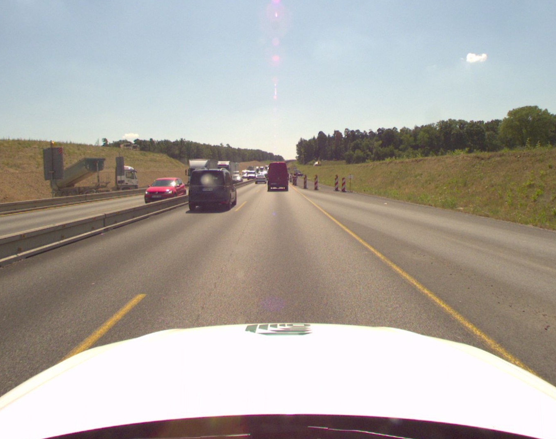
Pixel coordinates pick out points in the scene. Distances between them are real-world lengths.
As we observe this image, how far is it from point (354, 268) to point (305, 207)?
1182 cm

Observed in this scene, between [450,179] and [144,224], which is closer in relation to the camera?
[144,224]

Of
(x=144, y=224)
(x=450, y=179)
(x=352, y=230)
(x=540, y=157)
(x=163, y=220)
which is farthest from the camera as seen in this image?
(x=450, y=179)

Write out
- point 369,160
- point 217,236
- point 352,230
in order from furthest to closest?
point 369,160 > point 352,230 > point 217,236

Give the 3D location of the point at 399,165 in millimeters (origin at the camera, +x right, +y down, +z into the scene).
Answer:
(13024, -5830, 42562)

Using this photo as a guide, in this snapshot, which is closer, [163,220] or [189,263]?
[189,263]

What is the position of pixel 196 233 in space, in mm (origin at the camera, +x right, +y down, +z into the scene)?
(-2169, 330, 10593)

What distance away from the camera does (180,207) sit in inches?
754

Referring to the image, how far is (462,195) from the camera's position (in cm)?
2231

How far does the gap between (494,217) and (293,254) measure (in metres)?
9.81

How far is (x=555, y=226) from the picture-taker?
11318 millimetres

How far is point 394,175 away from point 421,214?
25.7 metres

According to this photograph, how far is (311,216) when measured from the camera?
14.6 m

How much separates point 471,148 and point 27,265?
103ft

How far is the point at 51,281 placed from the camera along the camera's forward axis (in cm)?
607

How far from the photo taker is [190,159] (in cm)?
4966

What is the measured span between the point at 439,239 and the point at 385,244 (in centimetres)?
150

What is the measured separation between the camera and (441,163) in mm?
31612

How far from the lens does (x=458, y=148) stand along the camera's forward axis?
105ft

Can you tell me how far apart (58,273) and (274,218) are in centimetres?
847

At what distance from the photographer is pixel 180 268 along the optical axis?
21.9 feet

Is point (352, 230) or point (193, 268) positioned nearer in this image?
point (193, 268)

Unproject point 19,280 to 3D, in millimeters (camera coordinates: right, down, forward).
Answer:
(-3813, 875, 5957)
